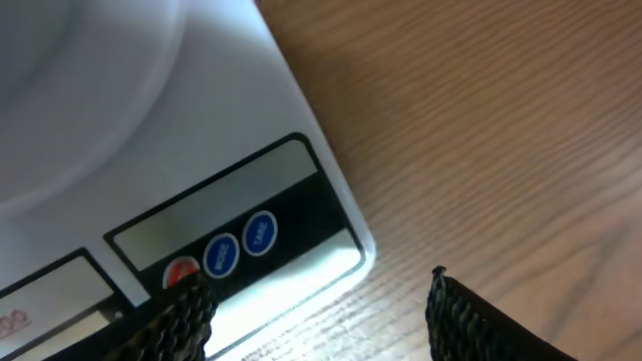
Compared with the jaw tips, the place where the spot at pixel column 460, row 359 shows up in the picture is lower.
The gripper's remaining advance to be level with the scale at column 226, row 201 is 1.9 centimetres.
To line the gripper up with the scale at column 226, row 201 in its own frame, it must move 2.1 centimetres up.
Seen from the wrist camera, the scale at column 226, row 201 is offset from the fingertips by 3.0 centimetres to the left.
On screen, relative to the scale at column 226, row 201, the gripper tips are lower.
